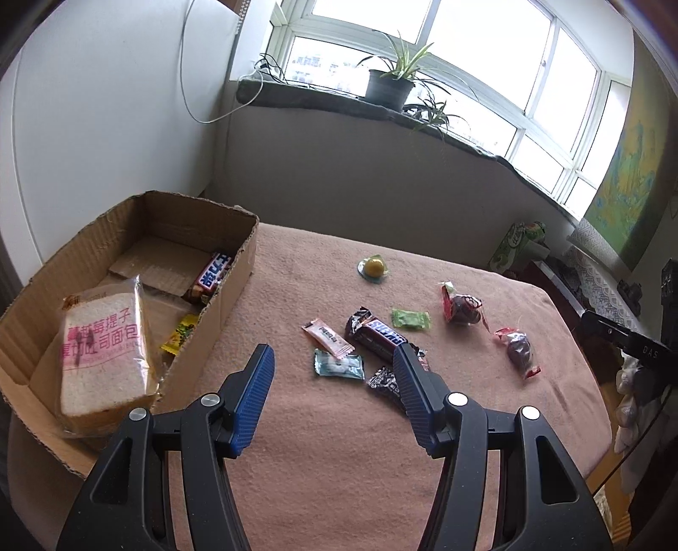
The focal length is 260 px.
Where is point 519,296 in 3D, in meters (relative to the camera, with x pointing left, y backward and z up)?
(-0.355, -0.409, -0.029)

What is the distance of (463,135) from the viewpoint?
132.1cm

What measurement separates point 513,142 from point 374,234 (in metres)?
1.447

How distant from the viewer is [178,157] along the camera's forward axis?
43.1 centimetres

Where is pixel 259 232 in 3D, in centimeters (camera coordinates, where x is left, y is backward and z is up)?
(9.8, -32.9, 6.4)

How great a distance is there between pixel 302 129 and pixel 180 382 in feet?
2.262

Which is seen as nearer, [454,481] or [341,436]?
[454,481]

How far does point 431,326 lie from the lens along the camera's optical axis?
0.946 feet

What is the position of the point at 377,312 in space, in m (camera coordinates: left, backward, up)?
(-0.048, -0.284, -0.033)

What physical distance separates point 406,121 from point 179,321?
72.9 centimetres

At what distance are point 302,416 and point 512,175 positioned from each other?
990mm

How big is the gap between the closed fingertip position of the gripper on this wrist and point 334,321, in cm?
12.6

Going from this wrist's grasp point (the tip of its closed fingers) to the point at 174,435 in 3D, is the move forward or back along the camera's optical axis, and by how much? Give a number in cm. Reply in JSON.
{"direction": "back", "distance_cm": 7.1}

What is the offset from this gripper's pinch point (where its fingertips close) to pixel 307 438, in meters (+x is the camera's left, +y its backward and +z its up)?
(0.019, -0.032, -0.077)

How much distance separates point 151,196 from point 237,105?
496 millimetres

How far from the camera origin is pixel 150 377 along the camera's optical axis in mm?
125

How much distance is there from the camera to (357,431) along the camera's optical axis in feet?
0.576

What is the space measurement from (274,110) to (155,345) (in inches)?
25.90

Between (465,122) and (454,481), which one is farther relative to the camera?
(465,122)

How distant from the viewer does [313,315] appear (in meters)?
0.256

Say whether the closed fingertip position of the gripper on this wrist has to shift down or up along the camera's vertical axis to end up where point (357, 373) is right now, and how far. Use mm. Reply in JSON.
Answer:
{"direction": "down", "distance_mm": 44}

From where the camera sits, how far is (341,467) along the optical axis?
0.151 m

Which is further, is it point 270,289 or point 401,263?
point 401,263

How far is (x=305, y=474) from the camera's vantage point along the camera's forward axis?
14.2cm

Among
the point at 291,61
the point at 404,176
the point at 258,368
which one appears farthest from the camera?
the point at 291,61

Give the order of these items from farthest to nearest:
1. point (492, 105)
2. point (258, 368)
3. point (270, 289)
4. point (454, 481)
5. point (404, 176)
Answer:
point (492, 105) > point (404, 176) > point (270, 289) > point (258, 368) > point (454, 481)

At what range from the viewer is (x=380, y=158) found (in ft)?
2.268
